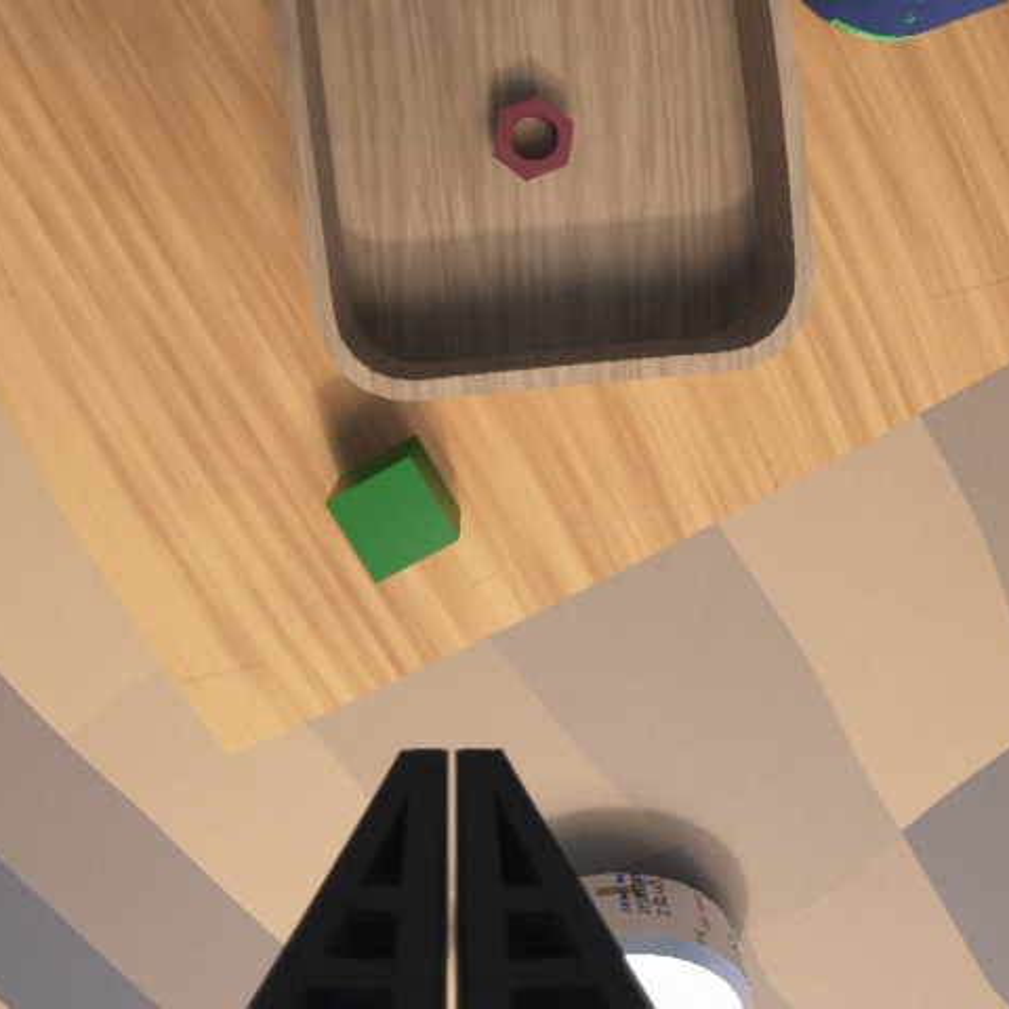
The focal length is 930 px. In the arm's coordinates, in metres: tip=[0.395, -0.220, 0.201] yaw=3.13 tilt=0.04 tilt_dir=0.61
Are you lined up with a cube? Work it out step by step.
Cube: at (396, 509)
Spot straight below the gripper: (466, 499)
Error right in the picture ≈ -0.015 m
Error up in the picture ≈ 0.004 m
Picture right, in the arm's axes = (cos(yaw), sin(yaw)) = (cos(3.13), sin(3.13)) = (-1.000, 0.012)
Picture up, in the arm's axes = (-sin(yaw), cos(yaw)) = (-0.012, -1.000)
Move = error right × picture right + error up × picture up = -0.015 × (-1.000, 0.012) + 0.004 × (-0.012, -1.000) = (0.015, -0.004) m
New position = tip + move = (0.395, -0.220) + (0.015, -0.004) = (0.410, -0.224) m
Length of the move = √(0.015² + (-0.004)²) = 0.016 m
Lined up (within 0.02 m)? 0.016 < 0.02, so yes
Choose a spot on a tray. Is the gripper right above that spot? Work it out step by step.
Tray: at (572, 244)
Spot straight below the gripper: (466, 499)
Error right in the picture ≈ 0.024 m
Error up in the picture ≈ 0.060 m
Picture right, in the arm's axes = (cos(yaw), sin(yaw)) = (cos(3.13), sin(3.13)) = (-1.000, 0.012)
Picture up, in the arm's axes = (-sin(yaw), cos(yaw)) = (-0.012, -1.000)
Move = error right × picture right + error up × picture up = 0.024 × (-1.000, 0.012) + 0.060 × (-0.012, -1.000) = (-0.025, -0.060) m
New position = tip + move = (0.395, -0.220) + (-0.025, -0.060) = (0.370, -0.280) m
Length of the move = √((-0.025)² + (-0.060)²) = 0.065 m
Lined up (within 0.02 m)? 0.065 ≥ 0.02, so no
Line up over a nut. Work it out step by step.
Nut: at (543, 114)
Spot straight below the gripper: (466, 499)
Error right in the picture ≈ 0.017 m
Error up in the picture ≈ 0.088 m
Picture right, in the arm's axes = (cos(yaw), sin(yaw)) = (cos(3.13), sin(3.13)) = (-1.000, 0.012)
Picture up, in the arm's axes = (-sin(yaw), cos(yaw)) = (-0.012, -1.000)
Move = error right × picture right + error up × picture up = 0.017 × (-1.000, 0.012) + 0.088 × (-0.012, -1.000) = (-0.018, -0.088) m
New position = tip + move = (0.395, -0.220) + (-0.018, -0.088) = (0.377, -0.308) m
Length of the move = √((-0.018)² + (-0.088)²) = 0.090 m
Lined up to begin with (within 0.02 m)? 0.090 ≥ 0.02, so no
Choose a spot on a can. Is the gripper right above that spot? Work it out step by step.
Can: at (673, 940)
Spot straight below the gripper: (466, 499)
Error right in the picture ≈ 0.056 m
Error up in the picture ≈ -0.113 m
Picture right, in the arm's axes = (cos(yaw), sin(yaw)) = (cos(3.13), sin(3.13)) = (-1.000, 0.012)
Picture up, in the arm's axes = (-sin(yaw), cos(yaw)) = (-0.012, -1.000)
Move = error right × picture right + error up × picture up = 0.056 × (-1.000, 0.012) + (-0.113) × (-0.012, -1.000) = (-0.055, 0.114) m
New position = tip + move = (0.395, -0.220) + (-0.055, 0.114) = (0.340, -0.106) m
Length of the move = √((-0.055)² + 0.114²) = 0.127 m
Lined up (within 0.02 m)? 0.127 ≥ 0.02, so no
